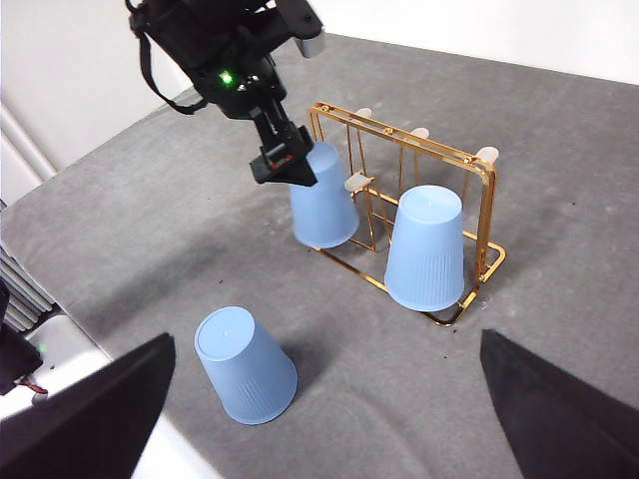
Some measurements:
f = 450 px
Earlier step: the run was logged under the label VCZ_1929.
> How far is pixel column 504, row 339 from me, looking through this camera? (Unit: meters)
0.113 m
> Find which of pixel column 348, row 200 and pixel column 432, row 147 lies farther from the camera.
Pixel column 348, row 200
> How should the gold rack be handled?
Grip its frame gently and keep it level so that nothing on it gets knocked off.
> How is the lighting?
Bright and fairly even
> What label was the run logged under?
The run was logged under the label VCZ_1929.
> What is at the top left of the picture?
A black robot arm with a gripper
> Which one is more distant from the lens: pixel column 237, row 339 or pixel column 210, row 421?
Pixel column 210, row 421
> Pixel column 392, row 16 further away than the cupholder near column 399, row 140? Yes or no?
Yes
